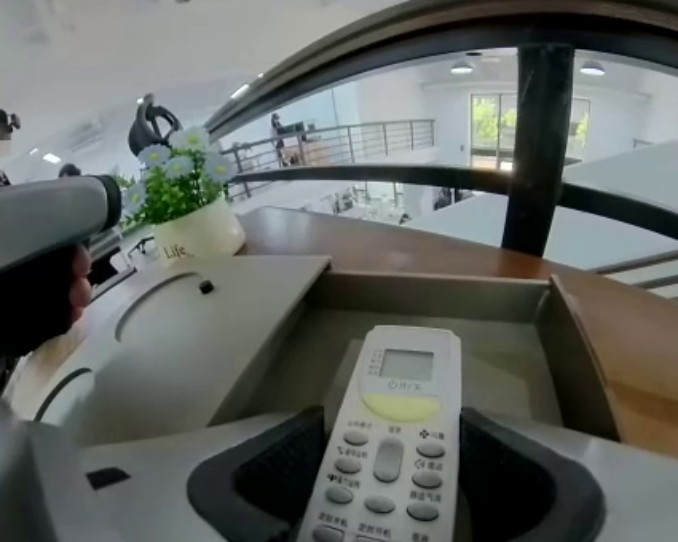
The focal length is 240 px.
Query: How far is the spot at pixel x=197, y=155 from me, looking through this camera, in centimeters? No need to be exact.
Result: 27
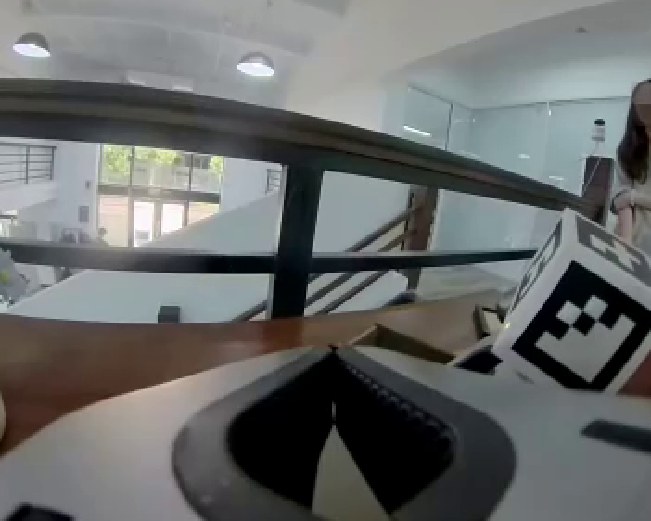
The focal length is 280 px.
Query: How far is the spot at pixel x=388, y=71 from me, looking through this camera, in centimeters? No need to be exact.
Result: 254
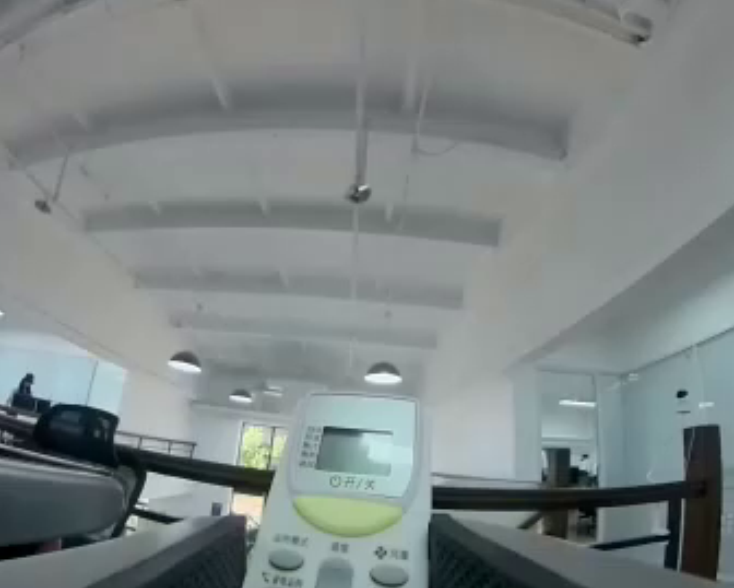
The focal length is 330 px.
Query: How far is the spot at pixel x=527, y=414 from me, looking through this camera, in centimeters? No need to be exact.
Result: 362
